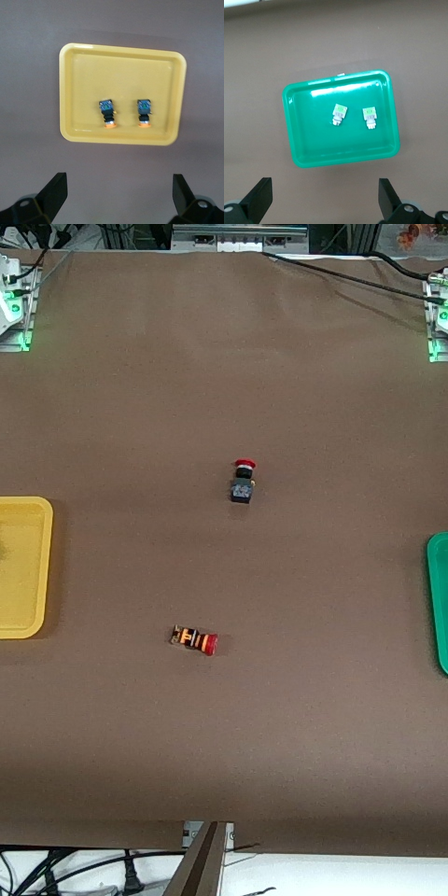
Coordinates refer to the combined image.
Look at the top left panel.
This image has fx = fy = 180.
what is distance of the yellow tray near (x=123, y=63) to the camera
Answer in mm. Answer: 498 mm.
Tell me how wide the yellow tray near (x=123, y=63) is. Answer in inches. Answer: Around 13.2 in across.
